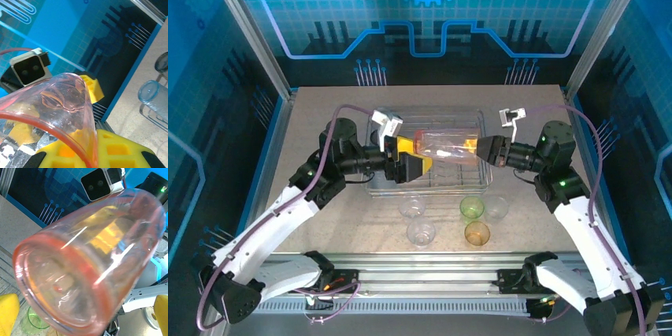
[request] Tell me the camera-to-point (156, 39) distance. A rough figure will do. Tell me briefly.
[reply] I'd estimate 74 centimeters.
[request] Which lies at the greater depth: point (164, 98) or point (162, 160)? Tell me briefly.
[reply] Point (162, 160) is more distant.
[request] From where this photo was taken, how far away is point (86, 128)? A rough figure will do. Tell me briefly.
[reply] 7 centimeters or so.
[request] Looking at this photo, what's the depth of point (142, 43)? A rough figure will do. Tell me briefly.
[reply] Estimated at 83 centimeters.
